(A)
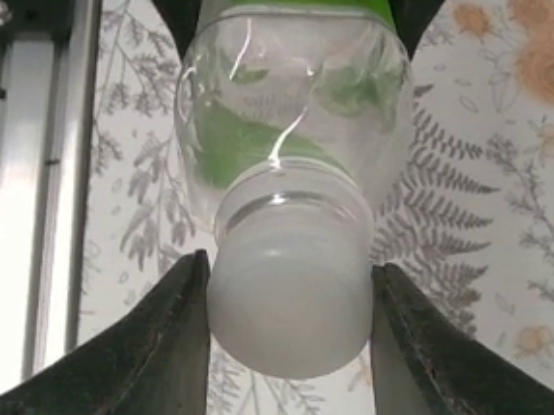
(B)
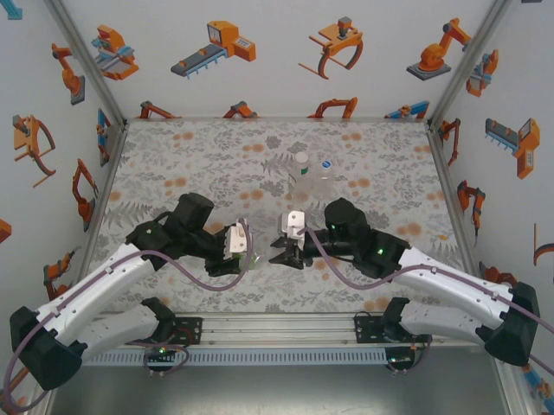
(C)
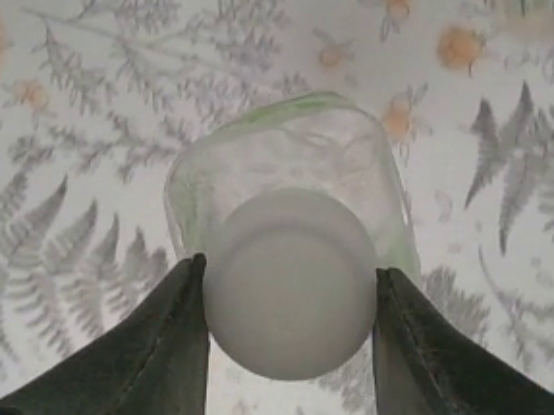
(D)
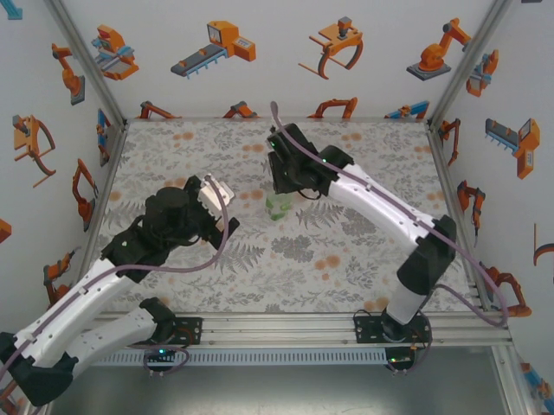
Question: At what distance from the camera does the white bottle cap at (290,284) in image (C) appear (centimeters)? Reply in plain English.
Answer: The distance from the camera to the white bottle cap at (290,284) in image (C) is 13.9 centimeters.

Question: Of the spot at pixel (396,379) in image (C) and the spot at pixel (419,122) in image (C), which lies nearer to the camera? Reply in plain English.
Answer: Between the spot at pixel (396,379) in image (C) and the spot at pixel (419,122) in image (C), the one closer to the camera is the spot at pixel (396,379) in image (C).

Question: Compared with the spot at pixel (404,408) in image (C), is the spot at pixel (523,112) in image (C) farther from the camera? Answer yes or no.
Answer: Yes.

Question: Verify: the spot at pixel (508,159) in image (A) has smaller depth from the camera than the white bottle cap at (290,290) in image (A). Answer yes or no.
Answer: No.

